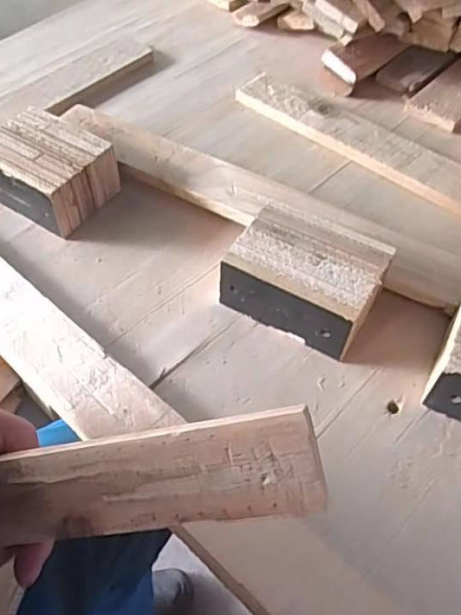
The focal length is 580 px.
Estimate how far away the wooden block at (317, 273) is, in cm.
50.2
